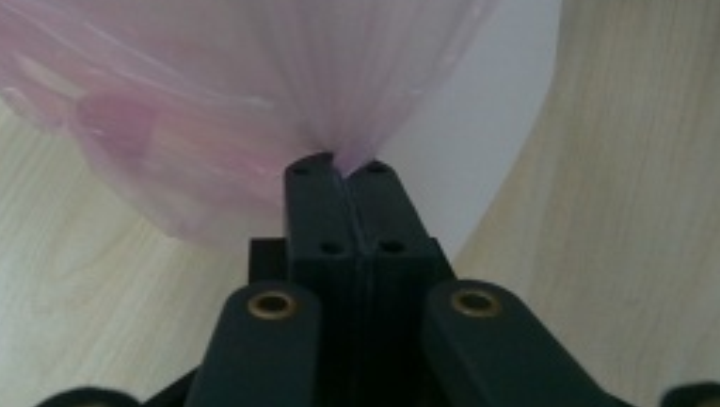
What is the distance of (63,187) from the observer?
0.228 metres

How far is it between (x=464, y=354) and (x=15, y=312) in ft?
0.624

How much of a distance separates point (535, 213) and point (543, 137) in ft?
0.087

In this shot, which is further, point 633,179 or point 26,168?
point 26,168

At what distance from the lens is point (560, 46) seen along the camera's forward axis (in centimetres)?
20.9

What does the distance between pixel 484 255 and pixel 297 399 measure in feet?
0.416

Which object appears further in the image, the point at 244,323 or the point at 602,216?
the point at 602,216

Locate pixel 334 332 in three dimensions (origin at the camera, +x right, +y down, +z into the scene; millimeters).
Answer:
(-4, 17, 83)

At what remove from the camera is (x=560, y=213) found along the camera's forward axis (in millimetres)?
180

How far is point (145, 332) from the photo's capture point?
189 mm

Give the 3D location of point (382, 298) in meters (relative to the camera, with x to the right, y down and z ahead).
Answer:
(0.003, 0.012, 0.083)

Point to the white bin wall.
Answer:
[492, 105]

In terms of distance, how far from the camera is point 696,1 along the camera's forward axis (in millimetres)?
207

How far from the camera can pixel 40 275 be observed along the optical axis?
0.209m

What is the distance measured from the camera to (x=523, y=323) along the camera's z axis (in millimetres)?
72

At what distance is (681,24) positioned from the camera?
204 mm

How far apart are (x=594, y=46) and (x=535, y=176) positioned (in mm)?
53
